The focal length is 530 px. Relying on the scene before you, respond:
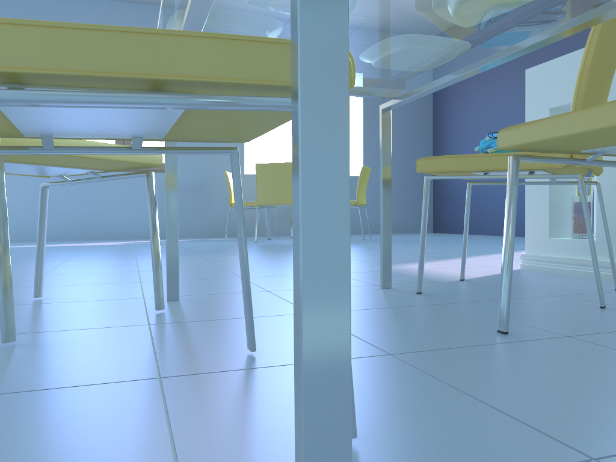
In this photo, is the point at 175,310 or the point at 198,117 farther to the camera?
the point at 175,310

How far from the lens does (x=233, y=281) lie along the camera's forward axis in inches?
71.7

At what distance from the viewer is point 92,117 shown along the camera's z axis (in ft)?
1.92

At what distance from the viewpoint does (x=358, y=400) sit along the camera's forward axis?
632mm

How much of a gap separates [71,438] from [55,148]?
0.39 meters

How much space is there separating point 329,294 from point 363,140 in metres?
6.35

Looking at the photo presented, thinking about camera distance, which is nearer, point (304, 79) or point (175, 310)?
point (304, 79)

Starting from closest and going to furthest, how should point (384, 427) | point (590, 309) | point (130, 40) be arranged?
point (130, 40), point (384, 427), point (590, 309)

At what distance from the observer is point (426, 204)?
1.47m

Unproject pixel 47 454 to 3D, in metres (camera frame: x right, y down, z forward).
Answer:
(-0.24, 0.21, 0.50)

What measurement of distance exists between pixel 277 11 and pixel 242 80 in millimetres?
529

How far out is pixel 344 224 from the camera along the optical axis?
0.32 m

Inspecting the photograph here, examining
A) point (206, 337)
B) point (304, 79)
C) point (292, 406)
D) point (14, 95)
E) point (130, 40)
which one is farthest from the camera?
point (206, 337)

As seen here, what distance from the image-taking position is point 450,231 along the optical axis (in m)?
6.49

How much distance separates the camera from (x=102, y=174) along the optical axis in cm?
558

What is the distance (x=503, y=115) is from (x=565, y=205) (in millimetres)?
3810

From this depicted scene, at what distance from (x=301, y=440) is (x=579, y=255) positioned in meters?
1.86

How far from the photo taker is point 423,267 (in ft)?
4.88

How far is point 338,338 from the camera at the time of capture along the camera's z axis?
32cm

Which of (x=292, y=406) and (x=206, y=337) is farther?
(x=206, y=337)

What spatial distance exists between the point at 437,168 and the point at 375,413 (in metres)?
0.97

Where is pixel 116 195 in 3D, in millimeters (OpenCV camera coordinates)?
(-2023, -378, 5632)

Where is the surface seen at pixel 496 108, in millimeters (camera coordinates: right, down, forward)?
(1997, -1296, 5648)
